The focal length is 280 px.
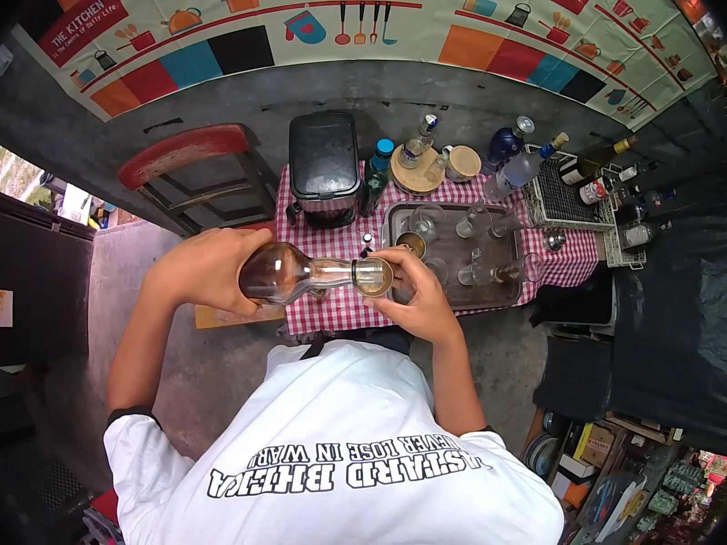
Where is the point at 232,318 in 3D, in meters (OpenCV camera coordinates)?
(-0.475, 0.164, 0.925)

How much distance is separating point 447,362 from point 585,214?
2.817 feet

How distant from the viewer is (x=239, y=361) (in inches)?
52.27

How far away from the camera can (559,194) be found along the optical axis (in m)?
0.753

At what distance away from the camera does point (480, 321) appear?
53.79 inches

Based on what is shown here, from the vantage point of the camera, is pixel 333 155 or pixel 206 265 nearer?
pixel 206 265

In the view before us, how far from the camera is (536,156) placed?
1.770 ft

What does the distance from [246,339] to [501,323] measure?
1361 mm

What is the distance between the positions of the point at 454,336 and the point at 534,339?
144.2 centimetres

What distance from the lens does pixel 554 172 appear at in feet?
2.451

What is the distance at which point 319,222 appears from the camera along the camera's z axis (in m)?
0.717

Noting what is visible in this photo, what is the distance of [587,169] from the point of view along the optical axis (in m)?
0.644

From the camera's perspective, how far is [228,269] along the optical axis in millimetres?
265

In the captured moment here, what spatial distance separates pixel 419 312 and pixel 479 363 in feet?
4.294

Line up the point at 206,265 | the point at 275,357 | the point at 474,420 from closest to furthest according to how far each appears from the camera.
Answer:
the point at 206,265 < the point at 474,420 < the point at 275,357

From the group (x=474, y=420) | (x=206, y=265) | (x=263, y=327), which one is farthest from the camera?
(x=263, y=327)

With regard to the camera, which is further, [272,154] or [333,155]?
[272,154]

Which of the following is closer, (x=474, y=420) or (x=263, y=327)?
(x=474, y=420)

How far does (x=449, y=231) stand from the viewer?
0.756 m

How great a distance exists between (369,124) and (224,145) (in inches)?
14.57

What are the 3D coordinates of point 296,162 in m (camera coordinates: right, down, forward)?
(-0.128, -0.208, 0.492)

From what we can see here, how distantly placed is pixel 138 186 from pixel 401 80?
0.755m

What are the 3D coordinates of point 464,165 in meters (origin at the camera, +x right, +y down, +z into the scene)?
(0.279, -0.294, 0.698)
